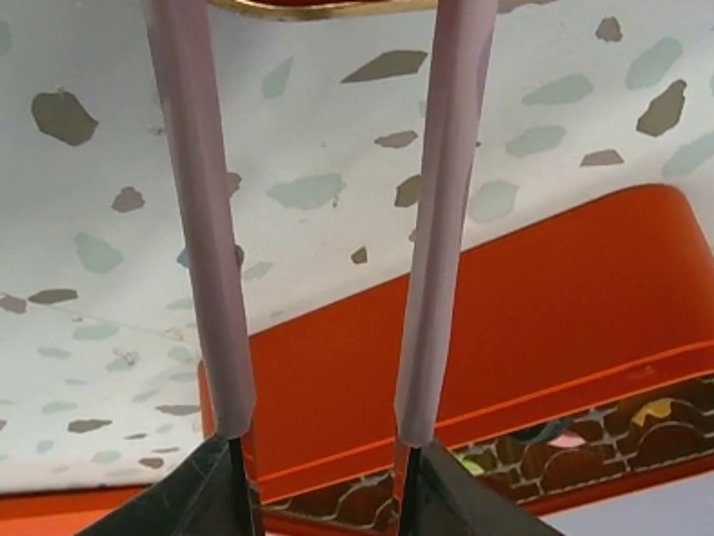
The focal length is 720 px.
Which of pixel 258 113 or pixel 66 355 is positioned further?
pixel 66 355

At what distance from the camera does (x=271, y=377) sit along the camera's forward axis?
9.64 inches

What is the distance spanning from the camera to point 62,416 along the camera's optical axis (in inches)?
11.35

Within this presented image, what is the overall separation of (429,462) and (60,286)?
141mm

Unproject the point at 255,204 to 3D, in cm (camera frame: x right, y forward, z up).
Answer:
(-2.7, 19.1, 1.7)

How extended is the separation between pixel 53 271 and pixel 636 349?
0.538 ft

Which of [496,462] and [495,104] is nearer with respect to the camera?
[495,104]

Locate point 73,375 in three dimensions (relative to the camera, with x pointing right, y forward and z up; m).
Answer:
(-0.104, 0.256, -0.039)

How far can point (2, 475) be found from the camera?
335mm

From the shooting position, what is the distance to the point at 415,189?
199 mm

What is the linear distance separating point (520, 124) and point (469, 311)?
6.4 cm

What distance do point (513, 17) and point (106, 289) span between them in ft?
0.443

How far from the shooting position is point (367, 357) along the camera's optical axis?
23.2 centimetres

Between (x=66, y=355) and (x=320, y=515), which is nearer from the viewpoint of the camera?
(x=66, y=355)

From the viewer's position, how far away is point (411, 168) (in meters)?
0.191

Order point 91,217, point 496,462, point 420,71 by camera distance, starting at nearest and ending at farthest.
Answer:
point 420,71 < point 91,217 < point 496,462

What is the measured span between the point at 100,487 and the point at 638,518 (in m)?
0.426

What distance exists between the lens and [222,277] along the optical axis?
97 millimetres

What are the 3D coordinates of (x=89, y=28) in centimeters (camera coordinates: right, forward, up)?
(-5.0, 13.5, 4.5)

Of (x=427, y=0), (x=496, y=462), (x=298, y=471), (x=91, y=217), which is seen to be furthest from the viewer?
(x=496, y=462)

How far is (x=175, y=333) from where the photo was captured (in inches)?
9.62

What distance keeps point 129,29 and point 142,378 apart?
16.4cm

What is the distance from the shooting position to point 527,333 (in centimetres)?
21.3
